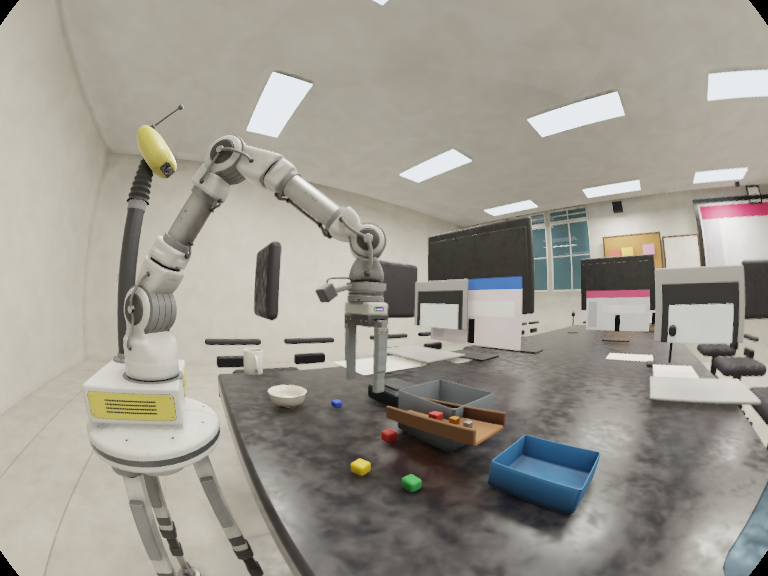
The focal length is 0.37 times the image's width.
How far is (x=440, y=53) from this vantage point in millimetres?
1869

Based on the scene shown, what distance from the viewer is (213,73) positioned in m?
1.873

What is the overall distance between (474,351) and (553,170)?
151.62 inches

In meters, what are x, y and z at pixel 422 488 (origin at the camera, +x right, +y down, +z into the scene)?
(0.062, 0.322, 0.368)

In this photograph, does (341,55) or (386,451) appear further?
(341,55)

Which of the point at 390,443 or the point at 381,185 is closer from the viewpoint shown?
the point at 390,443

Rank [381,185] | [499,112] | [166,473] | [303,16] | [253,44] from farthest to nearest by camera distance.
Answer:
[381,185] → [499,112] → [253,44] → [303,16] → [166,473]

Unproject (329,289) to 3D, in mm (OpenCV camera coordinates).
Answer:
(-84, 2, 428)

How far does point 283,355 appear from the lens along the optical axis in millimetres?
4557

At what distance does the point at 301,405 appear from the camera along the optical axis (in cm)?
72.3

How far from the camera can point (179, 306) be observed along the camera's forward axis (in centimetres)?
352.3

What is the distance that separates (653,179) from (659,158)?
2.778 ft

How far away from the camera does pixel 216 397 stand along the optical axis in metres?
2.453

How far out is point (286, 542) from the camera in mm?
230

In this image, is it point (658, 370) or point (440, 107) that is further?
point (440, 107)

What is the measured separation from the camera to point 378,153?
3.886 m

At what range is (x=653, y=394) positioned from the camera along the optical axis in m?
0.524

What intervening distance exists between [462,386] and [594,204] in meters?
6.292

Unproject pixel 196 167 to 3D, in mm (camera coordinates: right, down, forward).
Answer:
(-3111, -1999, 3628)

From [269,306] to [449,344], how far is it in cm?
617.2

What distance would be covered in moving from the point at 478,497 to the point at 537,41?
2.931 metres

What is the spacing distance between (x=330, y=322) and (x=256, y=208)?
8.072 feet

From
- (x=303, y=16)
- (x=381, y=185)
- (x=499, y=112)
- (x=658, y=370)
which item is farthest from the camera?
(x=381, y=185)
